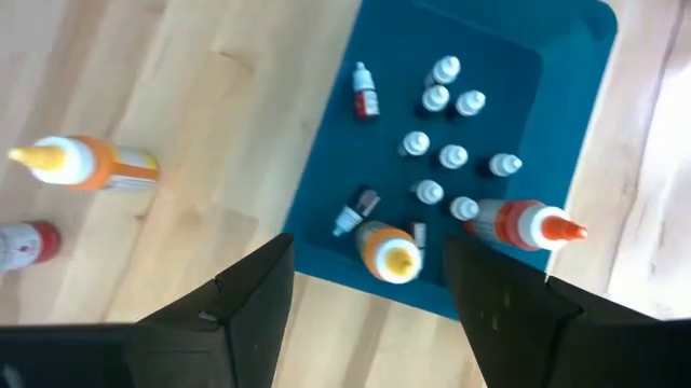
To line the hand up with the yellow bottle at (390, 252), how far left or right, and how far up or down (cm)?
1.7 right and 5.0 down
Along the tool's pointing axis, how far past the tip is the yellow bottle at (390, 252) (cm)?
8.5
